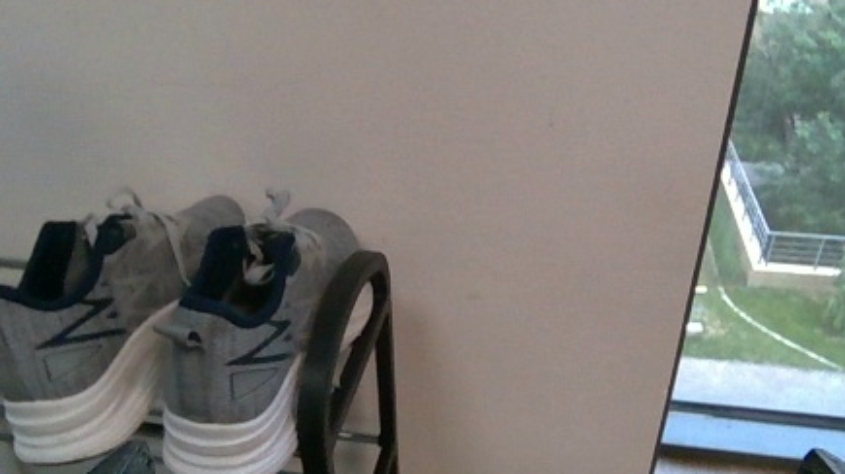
The sneaker at column 72, row 342 lies ahead of the gripper tips, along the gripper axis, by 266 mm.
Relative to my fingers, the sneaker at column 72, row 342 is on my left.
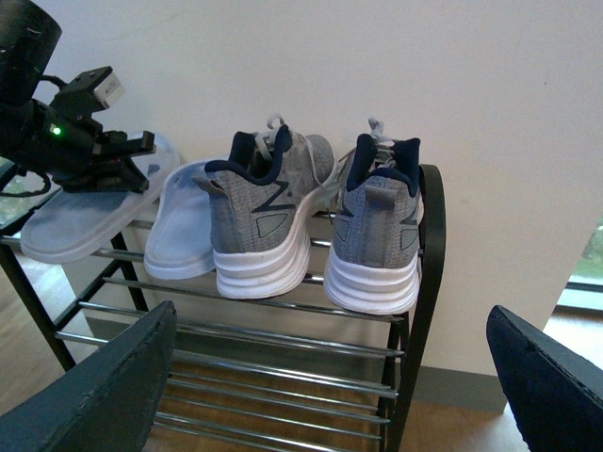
The slipper at column 179, row 251 lies ahead of the gripper tips, along the gripper axis, by 258 mm.
Relative to my fingers, the sneaker at column 371, row 277 is on my right.
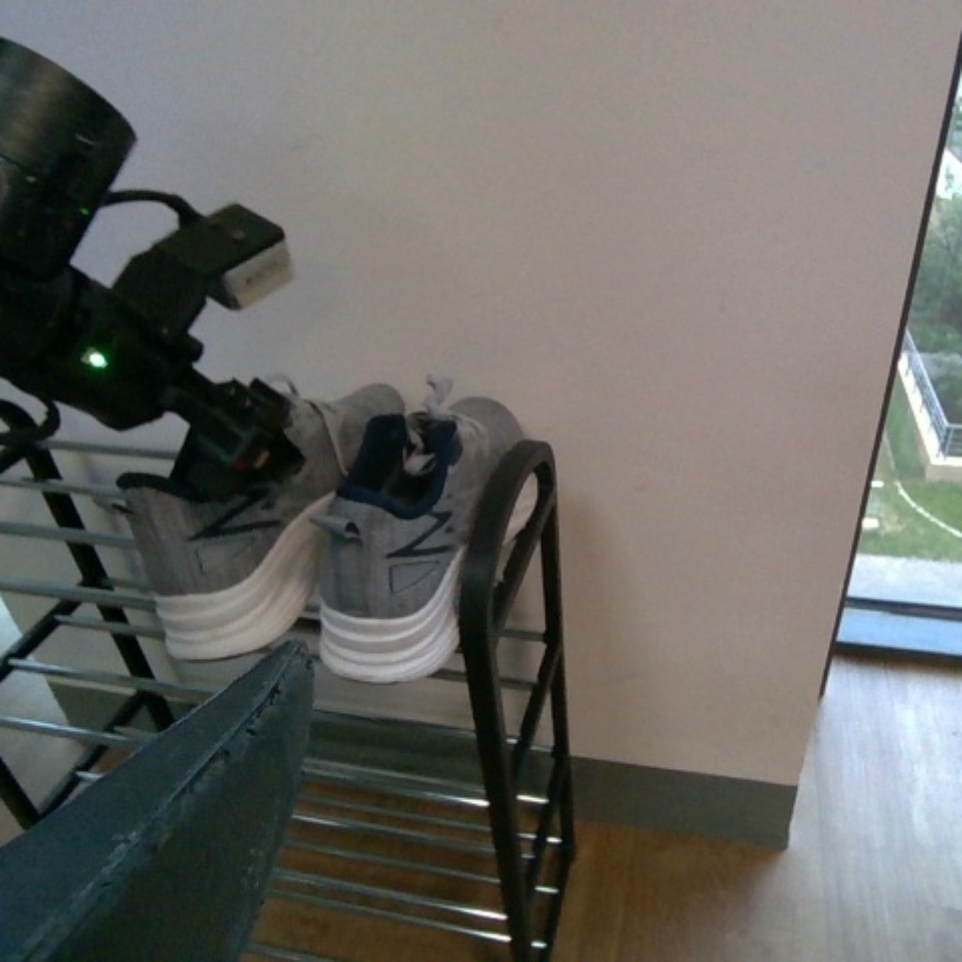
The sneaker at column 399, row 520 lies ahead of the gripper tips, along the gripper axis, by 276 mm.
Relative to my fingers, the sneaker at column 399, row 520 is on my left.
